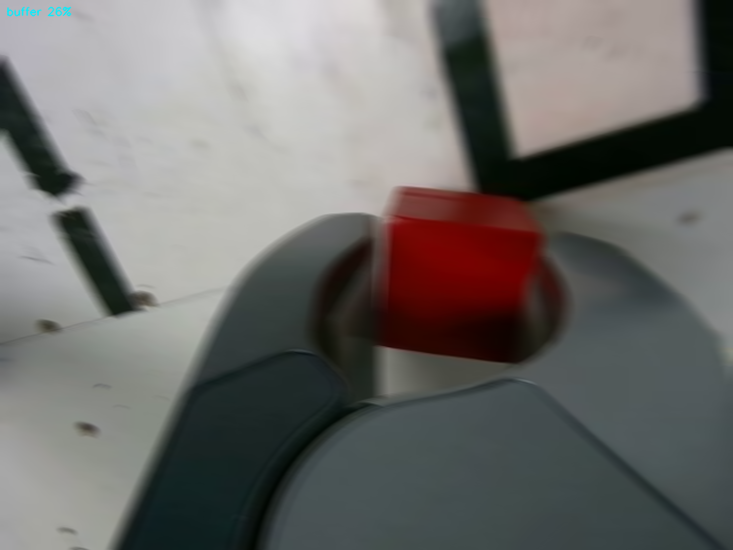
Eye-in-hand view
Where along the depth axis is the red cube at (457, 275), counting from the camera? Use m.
It's 0.110 m away.
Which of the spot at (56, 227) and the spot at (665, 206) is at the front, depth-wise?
the spot at (665, 206)
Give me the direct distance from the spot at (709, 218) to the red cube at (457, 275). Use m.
Best guess: 0.104 m.
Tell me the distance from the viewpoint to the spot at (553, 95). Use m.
Estimated at 0.146 m.
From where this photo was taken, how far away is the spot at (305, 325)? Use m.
The depth is 0.081 m.
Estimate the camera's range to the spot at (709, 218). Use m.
Its depth is about 0.150 m.
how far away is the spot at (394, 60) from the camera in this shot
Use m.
0.150 m or so.
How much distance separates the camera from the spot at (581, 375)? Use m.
That's 0.065 m.
